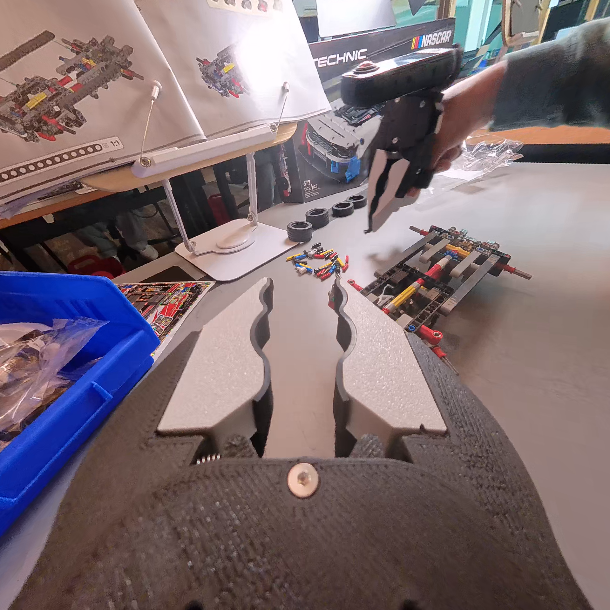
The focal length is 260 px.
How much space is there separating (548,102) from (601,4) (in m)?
6.574

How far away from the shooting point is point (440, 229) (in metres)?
0.294

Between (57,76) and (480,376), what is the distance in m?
0.500

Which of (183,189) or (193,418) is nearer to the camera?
(193,418)

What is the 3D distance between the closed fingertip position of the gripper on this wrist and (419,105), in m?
0.265

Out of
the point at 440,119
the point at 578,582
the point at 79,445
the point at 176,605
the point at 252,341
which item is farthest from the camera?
the point at 440,119

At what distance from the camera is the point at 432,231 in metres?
0.298

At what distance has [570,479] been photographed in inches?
5.92

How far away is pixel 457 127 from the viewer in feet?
0.933

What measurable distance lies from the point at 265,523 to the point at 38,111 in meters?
0.417

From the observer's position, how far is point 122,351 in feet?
0.739

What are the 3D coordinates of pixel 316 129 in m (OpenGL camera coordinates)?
(0.023, 0.361, -0.525)

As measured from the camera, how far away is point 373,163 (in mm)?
348

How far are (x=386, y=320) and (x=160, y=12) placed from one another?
18.14 inches

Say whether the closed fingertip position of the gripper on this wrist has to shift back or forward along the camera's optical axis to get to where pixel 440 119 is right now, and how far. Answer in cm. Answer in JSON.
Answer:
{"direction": "forward", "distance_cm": 11.7}

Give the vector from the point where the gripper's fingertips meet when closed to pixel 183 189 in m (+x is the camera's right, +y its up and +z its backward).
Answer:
(-0.580, 0.535, -1.069)

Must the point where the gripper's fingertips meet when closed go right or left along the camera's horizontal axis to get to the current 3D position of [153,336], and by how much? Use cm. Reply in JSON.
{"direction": "left", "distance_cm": 15.0}

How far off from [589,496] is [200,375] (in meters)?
0.219

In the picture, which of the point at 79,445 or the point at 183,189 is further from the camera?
the point at 183,189

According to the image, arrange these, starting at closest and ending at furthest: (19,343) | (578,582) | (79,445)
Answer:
(578,582) → (79,445) → (19,343)

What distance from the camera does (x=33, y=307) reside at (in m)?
0.293

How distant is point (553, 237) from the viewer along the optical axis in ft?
1.106

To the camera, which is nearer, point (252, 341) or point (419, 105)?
point (252, 341)

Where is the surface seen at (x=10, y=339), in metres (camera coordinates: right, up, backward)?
(-0.275, -0.032, -0.239)

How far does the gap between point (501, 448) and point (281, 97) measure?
0.502 meters

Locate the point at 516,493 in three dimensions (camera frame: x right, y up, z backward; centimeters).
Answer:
(4.3, -3.8, -5.2)

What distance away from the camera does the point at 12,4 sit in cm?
24.7
